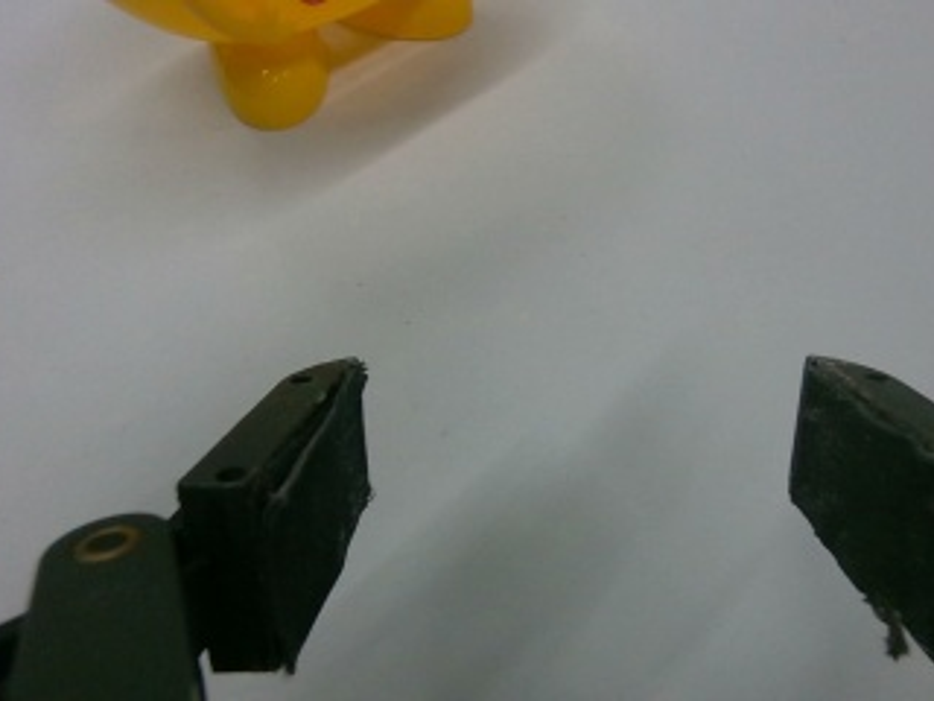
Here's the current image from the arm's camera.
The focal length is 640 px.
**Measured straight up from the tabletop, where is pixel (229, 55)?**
approximately 2.0 cm

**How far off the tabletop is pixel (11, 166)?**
approximately 0.0 cm

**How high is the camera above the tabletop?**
approximately 13.8 cm

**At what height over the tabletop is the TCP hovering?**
approximately 3.6 cm

